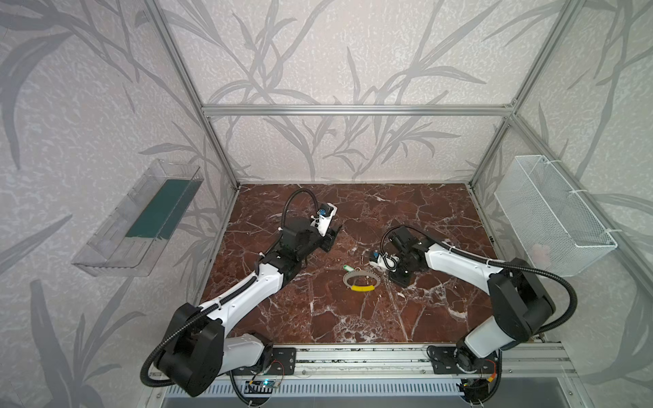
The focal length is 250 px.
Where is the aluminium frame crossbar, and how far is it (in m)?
(208, 110), 0.951 m
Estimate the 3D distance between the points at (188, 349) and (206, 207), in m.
0.722
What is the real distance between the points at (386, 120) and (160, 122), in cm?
79.4
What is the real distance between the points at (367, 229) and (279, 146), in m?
0.537
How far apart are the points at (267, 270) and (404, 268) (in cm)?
41.1
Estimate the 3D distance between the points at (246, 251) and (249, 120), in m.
0.527
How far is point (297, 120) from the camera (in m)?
1.021
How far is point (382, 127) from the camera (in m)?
1.054
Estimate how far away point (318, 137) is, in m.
1.085
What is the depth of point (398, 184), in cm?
124.3
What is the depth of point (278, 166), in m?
1.204
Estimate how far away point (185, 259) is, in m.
0.908
